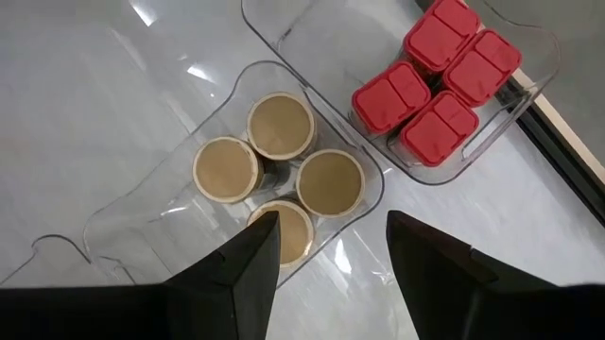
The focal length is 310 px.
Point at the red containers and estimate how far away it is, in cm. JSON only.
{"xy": [471, 73], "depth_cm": 27.9}
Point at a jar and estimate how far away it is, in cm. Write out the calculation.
Pixel: (279, 123)
Edges: (247, 126), (315, 126)
Span in the image = 315 - 247 = 68 px
Physical span ≈ 5.9 cm
Depth = focal length * physical span / span in the image = 310 * 5.9 / 68 = 26.9 cm
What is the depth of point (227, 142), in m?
0.264
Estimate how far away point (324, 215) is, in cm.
25.9
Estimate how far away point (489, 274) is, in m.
0.061
